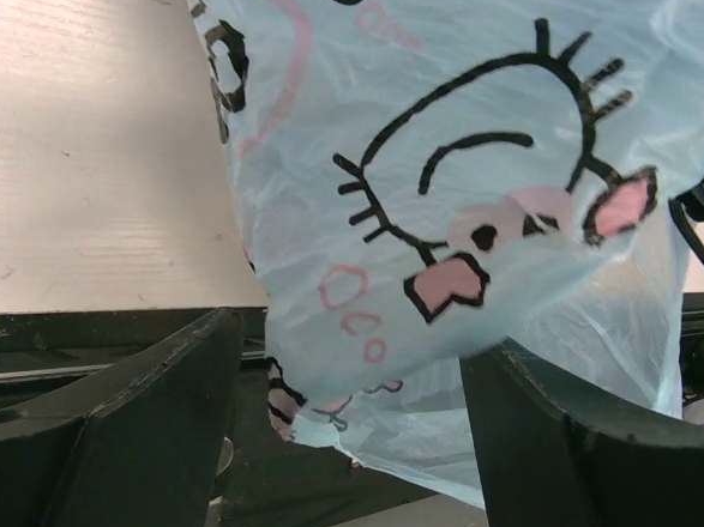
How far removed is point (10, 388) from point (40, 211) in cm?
8.7

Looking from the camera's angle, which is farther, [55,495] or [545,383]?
[545,383]

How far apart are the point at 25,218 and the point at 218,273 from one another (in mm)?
86

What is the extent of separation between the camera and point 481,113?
99mm

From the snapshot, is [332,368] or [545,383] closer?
[545,383]

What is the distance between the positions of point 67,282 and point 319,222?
0.166m

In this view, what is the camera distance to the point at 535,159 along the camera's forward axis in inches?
3.90

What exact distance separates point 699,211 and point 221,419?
19.4 cm

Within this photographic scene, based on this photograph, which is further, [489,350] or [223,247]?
[223,247]

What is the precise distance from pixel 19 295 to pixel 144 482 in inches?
6.77

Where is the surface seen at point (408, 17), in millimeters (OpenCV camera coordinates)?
(11, -47, 97)

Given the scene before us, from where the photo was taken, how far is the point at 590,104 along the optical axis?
9.4 cm

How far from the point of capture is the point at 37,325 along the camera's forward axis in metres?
0.234

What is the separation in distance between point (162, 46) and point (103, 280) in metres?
0.106

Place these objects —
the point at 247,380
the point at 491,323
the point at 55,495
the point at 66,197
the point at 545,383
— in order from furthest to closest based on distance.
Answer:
the point at 247,380, the point at 66,197, the point at 491,323, the point at 545,383, the point at 55,495

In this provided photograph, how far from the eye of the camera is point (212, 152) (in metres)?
0.240

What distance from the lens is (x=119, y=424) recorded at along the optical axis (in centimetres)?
8.0

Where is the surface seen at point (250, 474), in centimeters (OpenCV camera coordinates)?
(-6.2, 12.8, 31.5)

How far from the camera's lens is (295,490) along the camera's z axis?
338 mm

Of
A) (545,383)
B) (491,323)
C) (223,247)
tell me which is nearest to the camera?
(545,383)

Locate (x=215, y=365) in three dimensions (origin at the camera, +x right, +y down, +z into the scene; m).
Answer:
(-0.033, 0.025, 0.127)

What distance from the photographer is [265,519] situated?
0.334 m

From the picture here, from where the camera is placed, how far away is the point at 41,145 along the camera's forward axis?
0.207 meters
